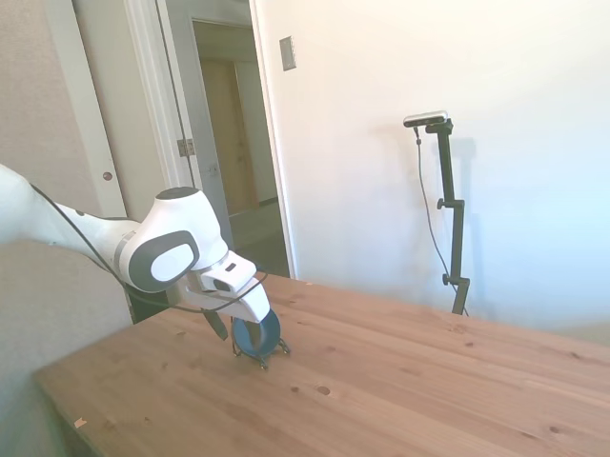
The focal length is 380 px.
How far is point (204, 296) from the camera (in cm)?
71.2
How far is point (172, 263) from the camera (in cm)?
56.2
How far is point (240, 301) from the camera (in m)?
0.659
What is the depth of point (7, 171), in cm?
41.6
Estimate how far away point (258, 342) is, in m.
0.742
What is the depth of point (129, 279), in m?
0.548
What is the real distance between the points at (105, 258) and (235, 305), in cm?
22.4
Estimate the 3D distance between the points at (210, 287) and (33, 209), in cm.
27.9
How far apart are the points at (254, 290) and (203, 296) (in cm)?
12.7
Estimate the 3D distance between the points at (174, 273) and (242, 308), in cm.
14.9
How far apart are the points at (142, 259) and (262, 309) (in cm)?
22.4
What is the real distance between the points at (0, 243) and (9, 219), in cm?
3.4
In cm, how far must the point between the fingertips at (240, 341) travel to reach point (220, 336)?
4.5
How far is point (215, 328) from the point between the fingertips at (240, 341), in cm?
5.7
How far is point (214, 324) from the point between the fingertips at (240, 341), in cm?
6.3
